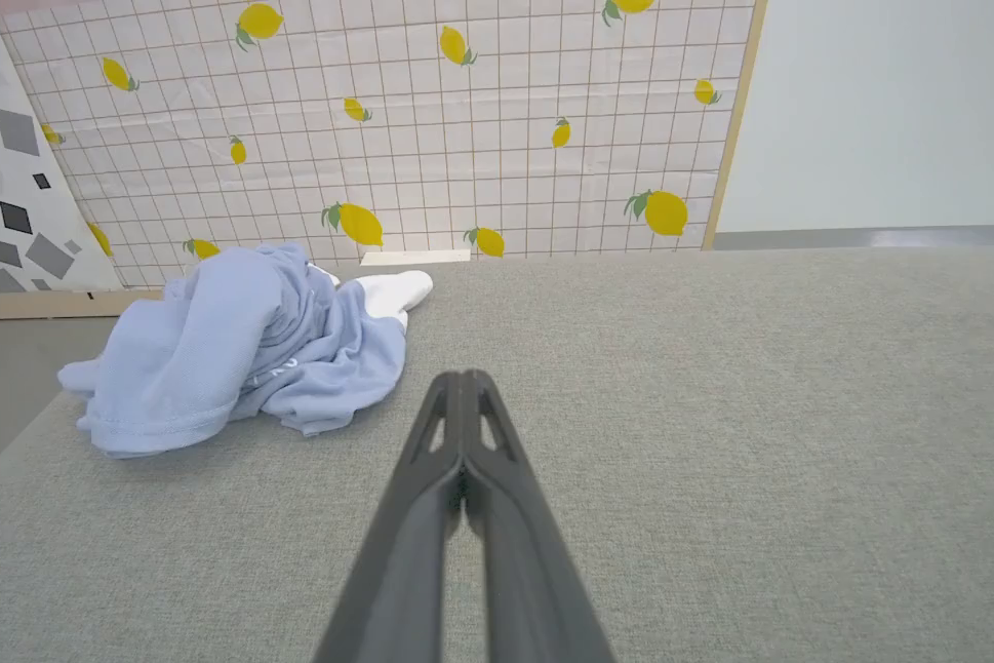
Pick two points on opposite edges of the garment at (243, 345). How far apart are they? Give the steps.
True size ≈ 23.9 cm
Edge pixels: (63, 368), (407, 325)
Size in the image = √((407 - 63)² + (368 - 325)²) = 347 px
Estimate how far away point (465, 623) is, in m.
0.213
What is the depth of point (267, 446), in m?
0.300
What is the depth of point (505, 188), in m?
0.929
